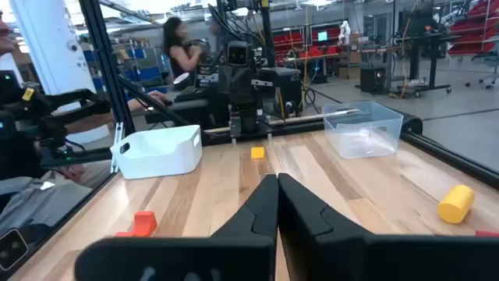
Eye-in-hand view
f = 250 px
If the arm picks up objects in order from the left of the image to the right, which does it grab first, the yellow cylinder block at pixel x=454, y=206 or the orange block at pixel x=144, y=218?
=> The orange block.
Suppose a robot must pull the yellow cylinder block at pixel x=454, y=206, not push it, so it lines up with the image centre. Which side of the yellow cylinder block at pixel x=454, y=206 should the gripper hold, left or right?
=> Left.
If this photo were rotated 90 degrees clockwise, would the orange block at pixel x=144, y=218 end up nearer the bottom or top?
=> Top.
